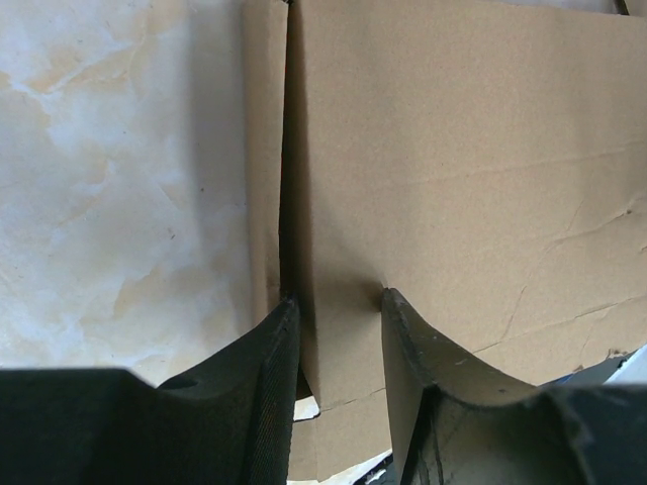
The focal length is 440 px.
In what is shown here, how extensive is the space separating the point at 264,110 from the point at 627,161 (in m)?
0.174

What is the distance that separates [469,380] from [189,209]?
10.6cm

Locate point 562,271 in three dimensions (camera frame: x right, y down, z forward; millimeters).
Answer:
(110, 13, 195)

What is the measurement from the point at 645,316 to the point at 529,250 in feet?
0.400

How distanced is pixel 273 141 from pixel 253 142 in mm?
17

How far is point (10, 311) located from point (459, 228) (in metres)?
0.148

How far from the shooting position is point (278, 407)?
9.2 cm

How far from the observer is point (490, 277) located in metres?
0.174

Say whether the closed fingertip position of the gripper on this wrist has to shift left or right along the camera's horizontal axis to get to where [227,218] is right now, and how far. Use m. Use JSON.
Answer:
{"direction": "left", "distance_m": 0.040}

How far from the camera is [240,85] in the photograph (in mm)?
140

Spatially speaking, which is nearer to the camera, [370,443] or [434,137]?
[434,137]

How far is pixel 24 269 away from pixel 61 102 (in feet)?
0.163

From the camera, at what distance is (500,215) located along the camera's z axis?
0.549ft

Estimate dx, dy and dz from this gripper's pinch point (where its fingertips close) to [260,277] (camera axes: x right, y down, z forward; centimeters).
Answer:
(-2.8, -0.7, 0.1)

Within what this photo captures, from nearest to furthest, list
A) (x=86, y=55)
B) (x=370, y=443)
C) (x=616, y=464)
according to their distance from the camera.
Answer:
(x=616, y=464) < (x=86, y=55) < (x=370, y=443)

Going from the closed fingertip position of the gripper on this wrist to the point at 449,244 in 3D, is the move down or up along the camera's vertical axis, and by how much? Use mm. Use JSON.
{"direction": "up", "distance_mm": 19}

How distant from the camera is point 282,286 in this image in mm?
147

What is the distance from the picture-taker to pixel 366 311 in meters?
0.148

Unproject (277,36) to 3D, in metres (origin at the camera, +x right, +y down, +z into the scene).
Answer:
(-0.012, -0.054, 0.115)

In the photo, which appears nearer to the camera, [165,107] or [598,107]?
[165,107]

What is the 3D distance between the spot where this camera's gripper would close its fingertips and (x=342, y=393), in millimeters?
33

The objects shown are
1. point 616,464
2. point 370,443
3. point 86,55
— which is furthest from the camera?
point 370,443

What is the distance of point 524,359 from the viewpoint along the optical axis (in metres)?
0.198

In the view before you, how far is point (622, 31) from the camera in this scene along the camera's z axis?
173 millimetres

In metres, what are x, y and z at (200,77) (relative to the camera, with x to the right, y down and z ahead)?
(-0.037, -0.050, 0.134)

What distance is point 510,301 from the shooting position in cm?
18.3

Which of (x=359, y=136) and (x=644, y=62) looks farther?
(x=644, y=62)
